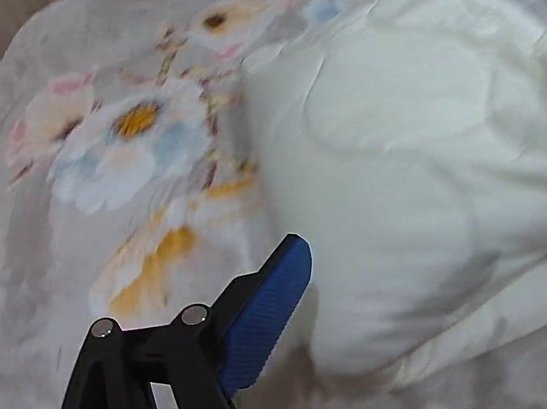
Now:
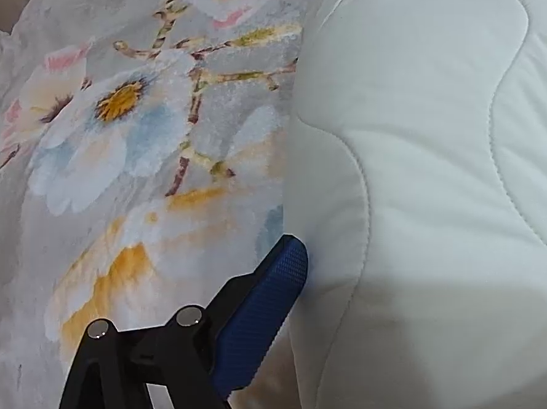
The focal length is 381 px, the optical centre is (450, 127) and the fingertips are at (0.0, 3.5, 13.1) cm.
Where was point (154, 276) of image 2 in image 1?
[203, 248]
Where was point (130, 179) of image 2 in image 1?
[163, 180]
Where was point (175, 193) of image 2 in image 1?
[210, 186]
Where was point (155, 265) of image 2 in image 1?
[202, 240]
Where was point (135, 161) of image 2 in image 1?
[165, 166]
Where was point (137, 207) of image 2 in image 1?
[176, 199]
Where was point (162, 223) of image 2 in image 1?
[203, 208]
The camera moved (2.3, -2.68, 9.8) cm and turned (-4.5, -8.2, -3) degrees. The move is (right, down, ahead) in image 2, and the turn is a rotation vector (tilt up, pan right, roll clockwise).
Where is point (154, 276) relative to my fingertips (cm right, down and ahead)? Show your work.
In image 1: (203, 248)
Lens distortion: too large to triangulate
Depth by eye ≈ 16.3 cm
Right of the camera ≈ -17.7 cm
Down from the camera ≈ 9.0 cm
Offset = (right, down, depth) - fingertips = (-17.7, 9.0, 16.3) - (0.0, 3.5, 13.1) = (-17.7, 5.5, 3.2) cm
Between the fingers? no
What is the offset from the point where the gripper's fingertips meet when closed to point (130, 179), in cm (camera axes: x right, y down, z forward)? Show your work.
In image 1: (163, 180)
Lens distortion: too large to triangulate
Depth by eye ≈ 21.0 cm
Right of the camera ≈ -24.3 cm
Down from the camera ≈ 4.0 cm
Offset = (right, down, depth) - fingertips = (-24.3, 4.0, 21.0) - (0.0, 3.5, 13.1) = (-24.3, 0.5, 7.9) cm
Between the fingers? no
